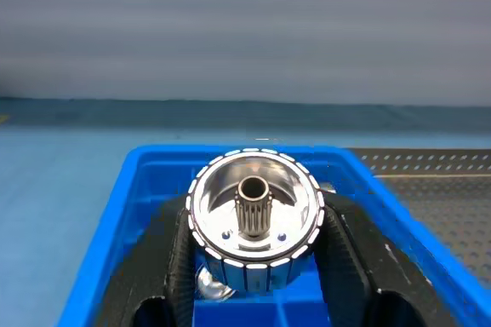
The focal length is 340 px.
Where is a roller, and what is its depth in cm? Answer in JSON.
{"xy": [254, 217], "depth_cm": 7.7}
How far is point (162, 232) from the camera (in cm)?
7.1
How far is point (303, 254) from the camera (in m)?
0.076
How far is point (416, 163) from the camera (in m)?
0.461
